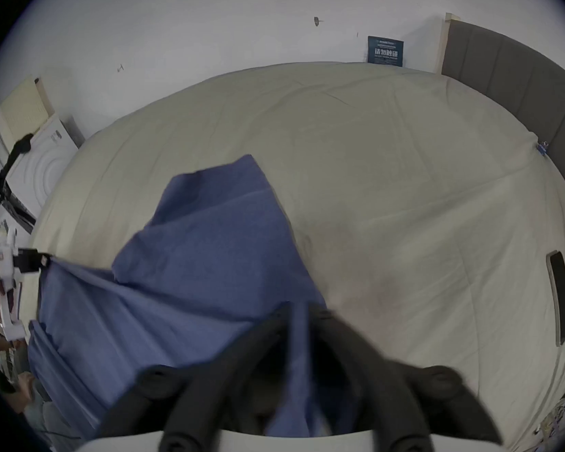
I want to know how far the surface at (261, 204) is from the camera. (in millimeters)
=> 193 mm
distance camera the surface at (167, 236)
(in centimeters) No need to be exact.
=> 19 cm
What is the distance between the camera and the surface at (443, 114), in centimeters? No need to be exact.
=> 25 cm
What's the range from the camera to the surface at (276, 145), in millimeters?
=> 254 mm
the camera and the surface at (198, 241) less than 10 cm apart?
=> no
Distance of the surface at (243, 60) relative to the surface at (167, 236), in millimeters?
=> 851 mm
